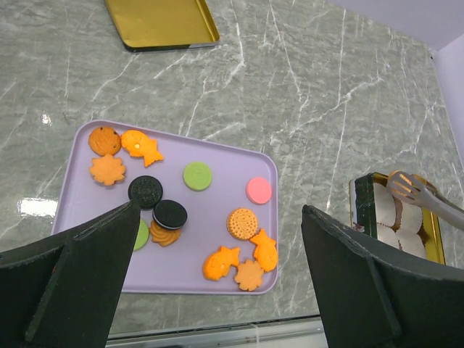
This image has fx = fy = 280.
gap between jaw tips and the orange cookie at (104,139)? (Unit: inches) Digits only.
11.7
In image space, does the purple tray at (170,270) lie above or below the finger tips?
below
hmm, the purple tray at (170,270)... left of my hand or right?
left
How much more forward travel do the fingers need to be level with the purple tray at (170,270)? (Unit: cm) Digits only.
6.1
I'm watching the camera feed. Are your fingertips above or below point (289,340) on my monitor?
above
